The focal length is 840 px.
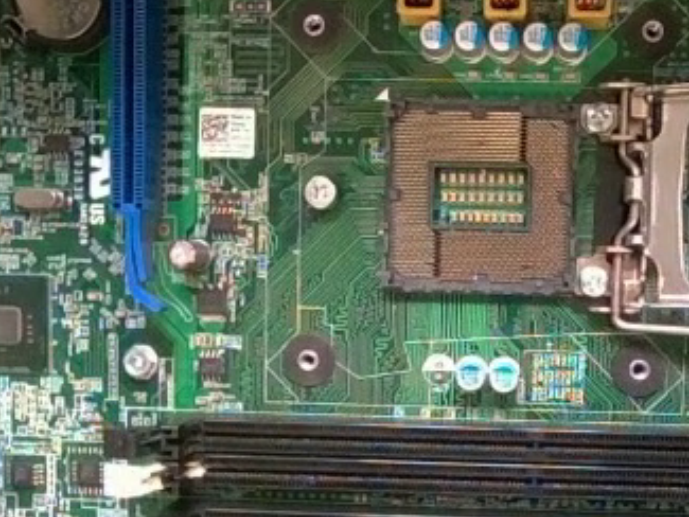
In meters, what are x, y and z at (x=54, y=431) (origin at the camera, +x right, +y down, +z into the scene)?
(-0.068, 0.041, 0.203)

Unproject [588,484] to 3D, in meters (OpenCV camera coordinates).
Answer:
(0.054, 0.050, 0.177)

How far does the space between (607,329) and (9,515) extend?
0.147 meters

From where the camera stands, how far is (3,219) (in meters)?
0.207

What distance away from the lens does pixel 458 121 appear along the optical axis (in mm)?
189

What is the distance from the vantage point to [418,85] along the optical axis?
19.1 centimetres

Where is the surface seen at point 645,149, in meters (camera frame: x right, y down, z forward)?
(0.065, -0.024, 0.177)

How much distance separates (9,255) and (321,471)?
0.290ft

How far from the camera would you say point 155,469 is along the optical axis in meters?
0.183

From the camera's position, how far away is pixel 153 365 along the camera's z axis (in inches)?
7.82

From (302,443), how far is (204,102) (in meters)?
0.080

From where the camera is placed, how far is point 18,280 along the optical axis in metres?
0.206

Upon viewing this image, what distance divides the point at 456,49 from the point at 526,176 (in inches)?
1.25

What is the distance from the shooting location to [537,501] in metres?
0.179

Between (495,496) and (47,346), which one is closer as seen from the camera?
(495,496)

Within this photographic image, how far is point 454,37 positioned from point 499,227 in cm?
4.2

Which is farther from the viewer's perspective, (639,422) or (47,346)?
(47,346)

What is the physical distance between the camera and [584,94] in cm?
18.4

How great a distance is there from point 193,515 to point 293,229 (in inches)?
2.69

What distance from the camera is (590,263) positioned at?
18.2cm
